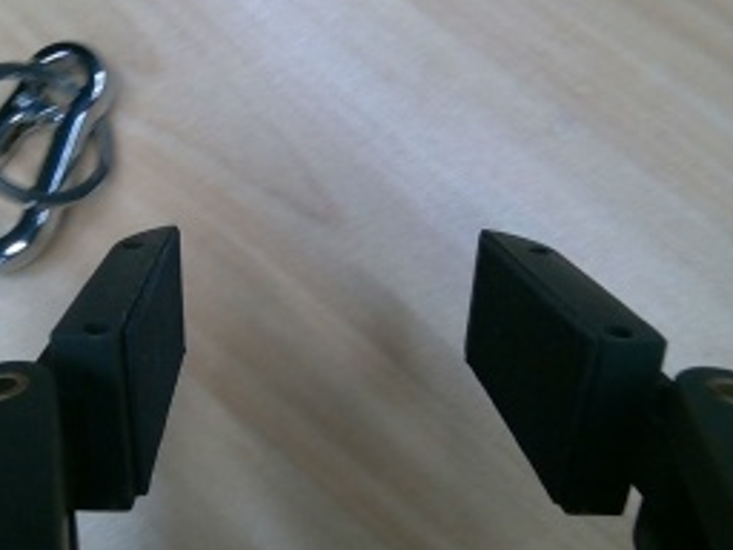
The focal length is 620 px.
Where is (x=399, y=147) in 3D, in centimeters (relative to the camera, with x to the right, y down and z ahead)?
(0.6, -2.6, 13.1)

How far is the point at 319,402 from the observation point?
12.0 cm

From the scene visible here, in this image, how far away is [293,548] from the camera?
115 millimetres

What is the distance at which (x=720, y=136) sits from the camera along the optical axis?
14.4 centimetres

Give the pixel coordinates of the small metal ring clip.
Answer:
(21, 153)

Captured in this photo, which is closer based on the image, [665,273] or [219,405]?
[219,405]

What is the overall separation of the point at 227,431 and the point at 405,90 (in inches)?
3.09

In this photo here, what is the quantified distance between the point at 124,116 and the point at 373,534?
9.5 cm

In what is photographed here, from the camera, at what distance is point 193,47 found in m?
0.13

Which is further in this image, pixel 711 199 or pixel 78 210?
pixel 711 199

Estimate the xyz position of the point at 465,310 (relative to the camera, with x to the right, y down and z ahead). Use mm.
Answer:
(19, 7, 128)

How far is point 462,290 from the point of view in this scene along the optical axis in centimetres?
12.9

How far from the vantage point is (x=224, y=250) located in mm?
121

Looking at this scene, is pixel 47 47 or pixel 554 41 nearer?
pixel 47 47

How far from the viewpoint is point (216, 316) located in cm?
11.9

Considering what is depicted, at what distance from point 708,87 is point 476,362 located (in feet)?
0.27

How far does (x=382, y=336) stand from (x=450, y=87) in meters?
0.06

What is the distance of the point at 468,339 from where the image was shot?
12.5 centimetres
